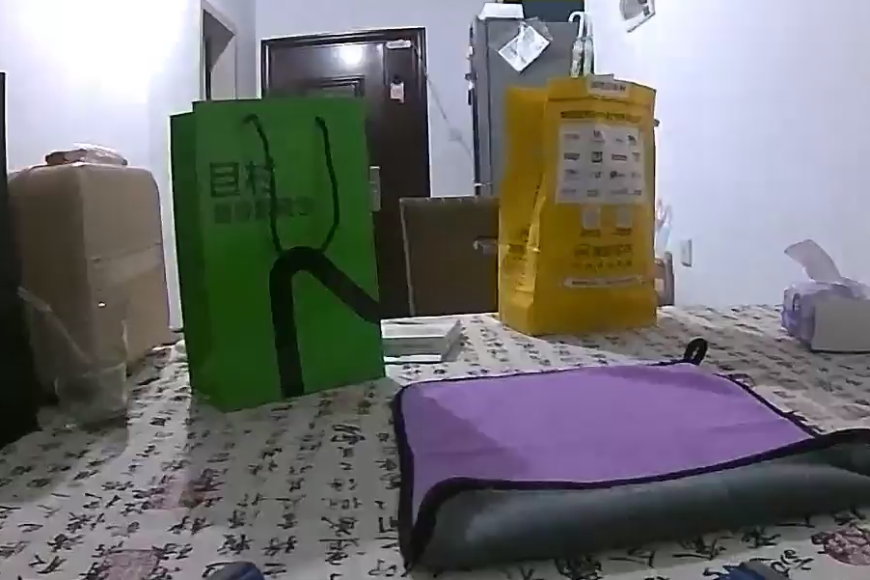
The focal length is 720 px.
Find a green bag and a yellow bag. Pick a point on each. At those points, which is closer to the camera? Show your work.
Green bag: pixel (277, 241), depth ≈ 60.2 cm
Yellow bag: pixel (576, 207), depth ≈ 82.1 cm
Depths: 60.2 < 82.1
Closer to the camera: green bag
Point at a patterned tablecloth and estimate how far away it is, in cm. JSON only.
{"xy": [272, 483], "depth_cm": 44.5}
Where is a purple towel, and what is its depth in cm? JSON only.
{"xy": [600, 434], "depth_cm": 50.8}
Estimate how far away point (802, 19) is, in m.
1.377
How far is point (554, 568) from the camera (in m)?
0.336
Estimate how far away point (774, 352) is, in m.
0.753
